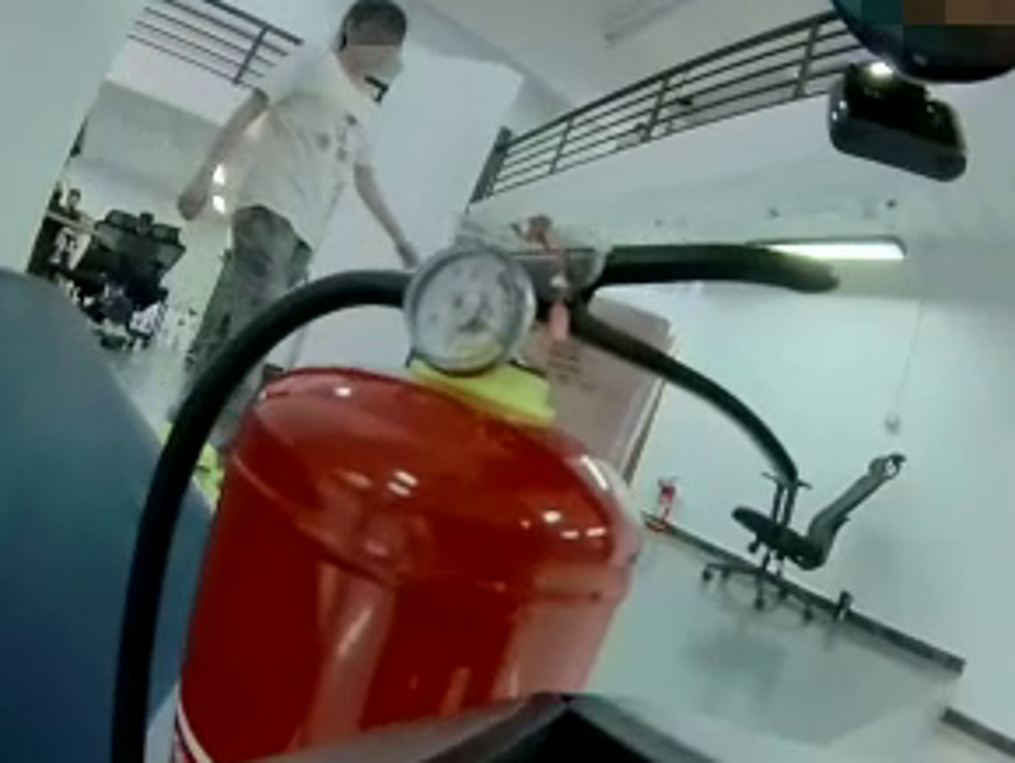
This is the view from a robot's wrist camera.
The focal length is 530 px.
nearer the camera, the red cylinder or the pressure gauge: the red cylinder
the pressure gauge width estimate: 3 centimeters
